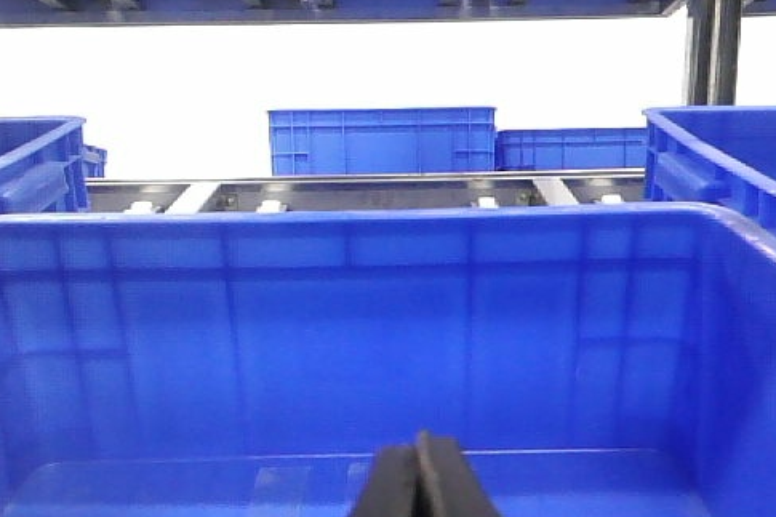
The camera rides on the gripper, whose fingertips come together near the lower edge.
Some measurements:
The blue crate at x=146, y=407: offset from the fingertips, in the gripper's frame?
6.4 inches to the left, 6.6 inches down and 12.9 inches forward

